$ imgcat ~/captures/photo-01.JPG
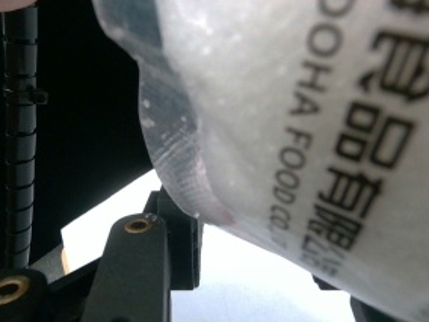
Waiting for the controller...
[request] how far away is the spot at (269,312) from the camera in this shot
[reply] roughly 23.5 centimeters
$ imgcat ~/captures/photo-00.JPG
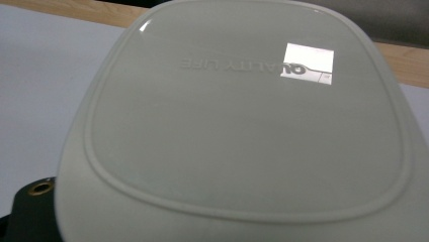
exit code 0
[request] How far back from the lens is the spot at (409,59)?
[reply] roughly 25.3 centimeters
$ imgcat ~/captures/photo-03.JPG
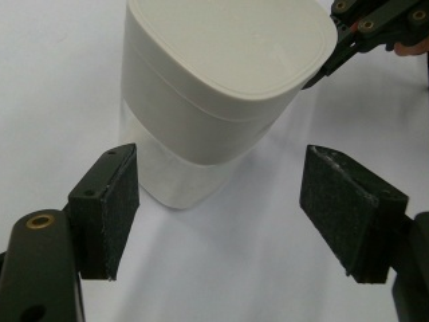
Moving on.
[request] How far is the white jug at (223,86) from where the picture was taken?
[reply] roughly 11.3 centimeters
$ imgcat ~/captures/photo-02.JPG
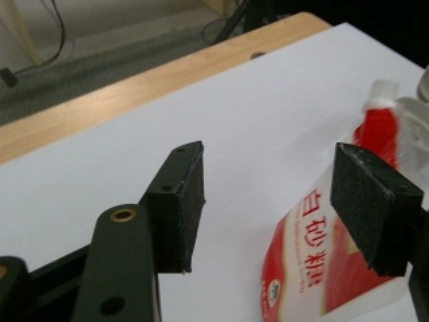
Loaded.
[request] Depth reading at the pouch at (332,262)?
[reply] roughly 16.5 centimeters
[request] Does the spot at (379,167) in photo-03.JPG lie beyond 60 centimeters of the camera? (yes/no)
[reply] no
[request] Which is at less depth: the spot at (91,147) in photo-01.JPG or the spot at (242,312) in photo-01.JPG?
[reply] the spot at (242,312) in photo-01.JPG
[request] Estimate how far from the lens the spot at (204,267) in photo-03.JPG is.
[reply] roughly 17.9 centimeters
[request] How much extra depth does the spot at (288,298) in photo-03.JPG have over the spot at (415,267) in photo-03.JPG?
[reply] roughly 12.1 centimeters
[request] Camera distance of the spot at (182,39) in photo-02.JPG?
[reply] roughly 172.3 centimeters
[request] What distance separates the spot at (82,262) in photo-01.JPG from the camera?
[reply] roughly 34.4 centimeters
